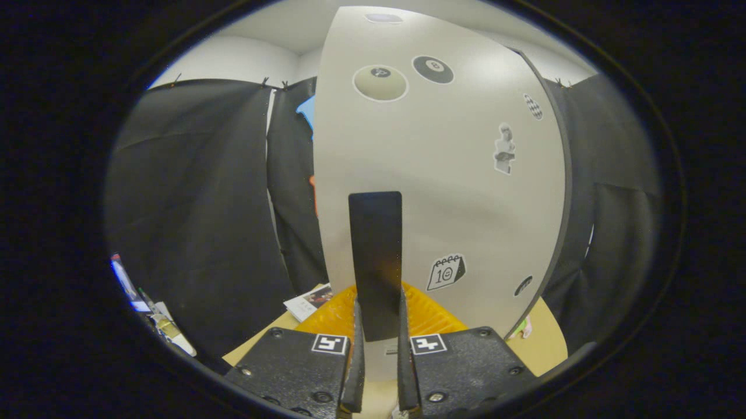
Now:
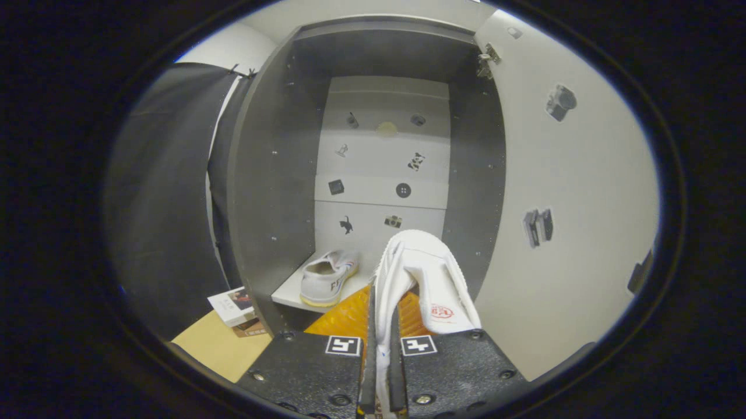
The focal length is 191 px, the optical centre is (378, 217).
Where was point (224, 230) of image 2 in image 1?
[290, 232]
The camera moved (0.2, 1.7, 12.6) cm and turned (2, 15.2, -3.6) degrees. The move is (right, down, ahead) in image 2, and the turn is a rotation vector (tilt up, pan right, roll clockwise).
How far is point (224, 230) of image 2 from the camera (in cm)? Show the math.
Same point in image 1: (290, 232)
Lens distortion: too large to triangulate
Estimated depth ≈ 69.1 cm
